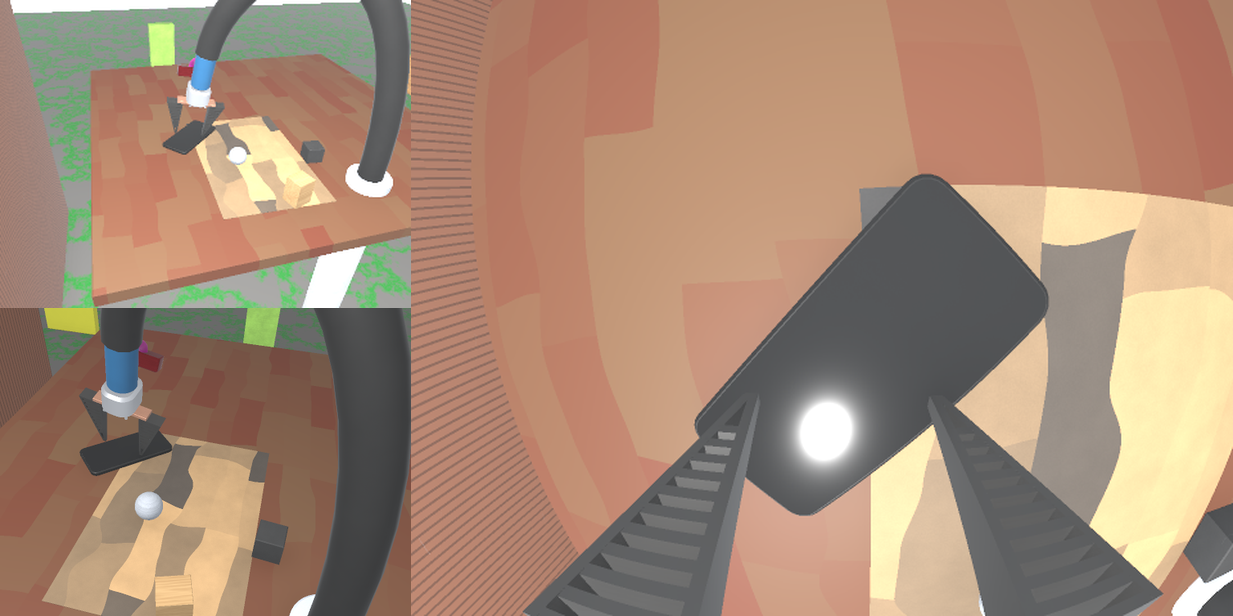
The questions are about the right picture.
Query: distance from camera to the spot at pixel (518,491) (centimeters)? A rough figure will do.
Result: It's 32 cm away.
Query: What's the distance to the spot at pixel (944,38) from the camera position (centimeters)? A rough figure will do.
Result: About 11 cm from the camera.
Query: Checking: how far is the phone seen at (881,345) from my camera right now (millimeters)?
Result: The camera is 131 mm from the phone seen at (881,345).
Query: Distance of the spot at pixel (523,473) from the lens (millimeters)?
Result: Depth: 338 mm.
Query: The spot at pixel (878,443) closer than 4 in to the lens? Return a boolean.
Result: false
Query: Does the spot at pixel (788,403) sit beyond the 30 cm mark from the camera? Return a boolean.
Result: false
